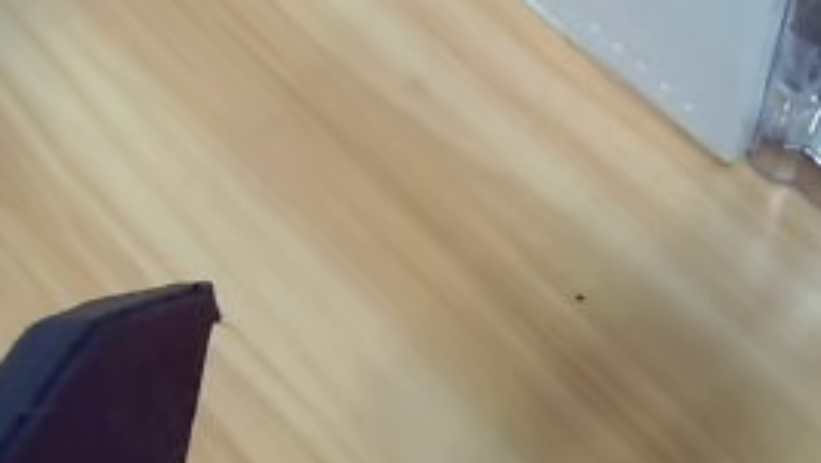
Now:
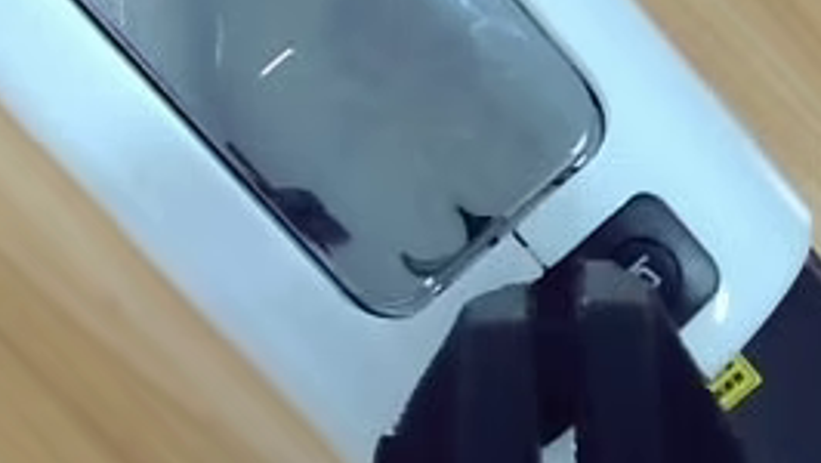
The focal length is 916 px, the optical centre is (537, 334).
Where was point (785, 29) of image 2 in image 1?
out of view
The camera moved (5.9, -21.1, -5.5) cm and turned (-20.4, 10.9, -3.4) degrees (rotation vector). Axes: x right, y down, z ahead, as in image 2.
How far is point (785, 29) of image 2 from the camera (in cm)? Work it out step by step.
Match in image 1: out of view, so can't triangulate
Depth by eye ≈ 36.5 cm
